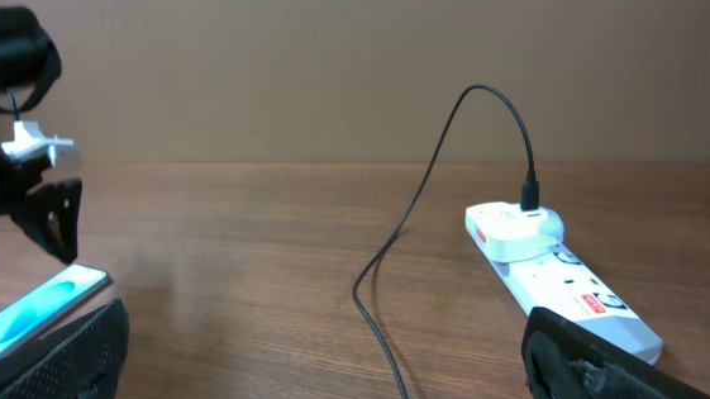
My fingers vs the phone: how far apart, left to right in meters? left: 0.299 m
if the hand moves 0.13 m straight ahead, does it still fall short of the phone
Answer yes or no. yes
